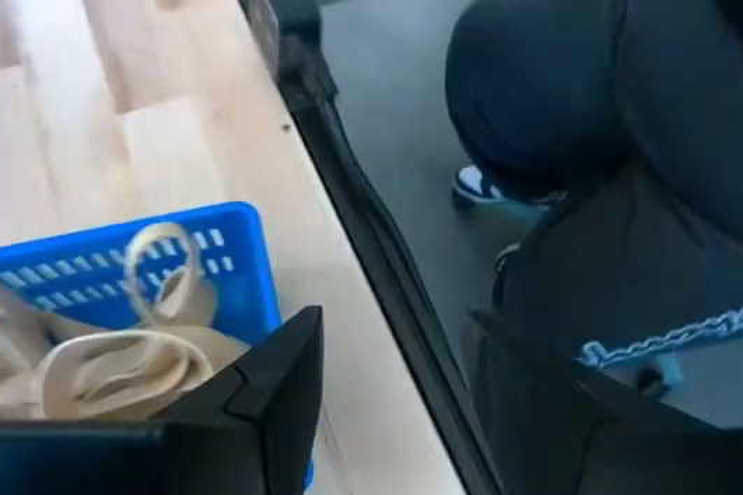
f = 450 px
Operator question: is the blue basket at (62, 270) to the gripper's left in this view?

yes

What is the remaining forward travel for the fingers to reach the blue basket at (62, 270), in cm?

around 7.8 cm

